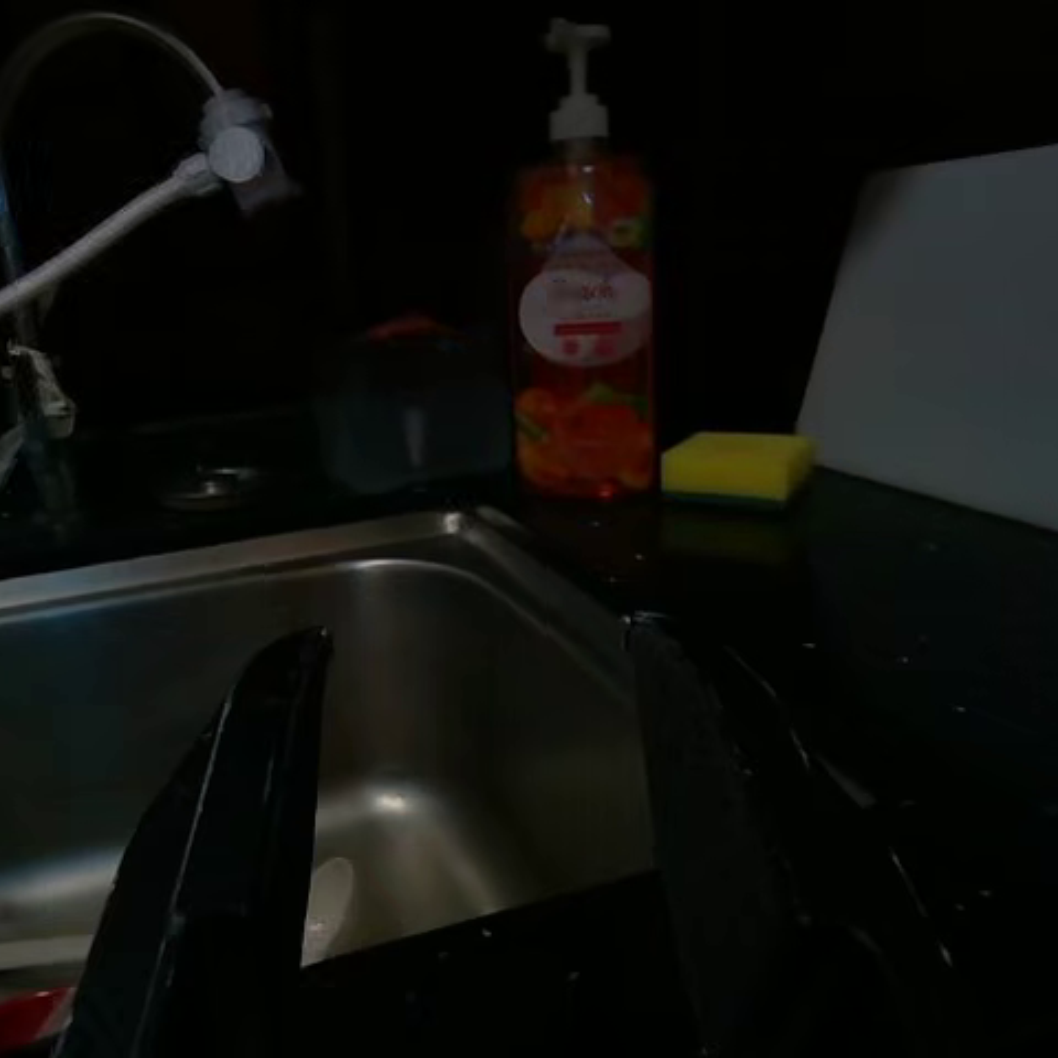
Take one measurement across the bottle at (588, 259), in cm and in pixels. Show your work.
Real size: about 8.3 cm
Opposite edges: (515, 261), (652, 258)
Size in pixels = sqrt((652 - 515)^2 + (261 - 258)^2) = 137 px
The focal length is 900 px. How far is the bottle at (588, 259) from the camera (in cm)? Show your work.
Depth = focal length * real size / size in pixels = 900 * 8.3 / 137 = 54.5 cm
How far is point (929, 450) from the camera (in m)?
0.550
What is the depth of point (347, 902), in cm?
52.1
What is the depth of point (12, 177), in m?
0.554
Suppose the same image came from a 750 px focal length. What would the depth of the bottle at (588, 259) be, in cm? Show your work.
Depth = focal length * real size / size in pixels = 750 * 8.3 / 137 = 45.4 cm
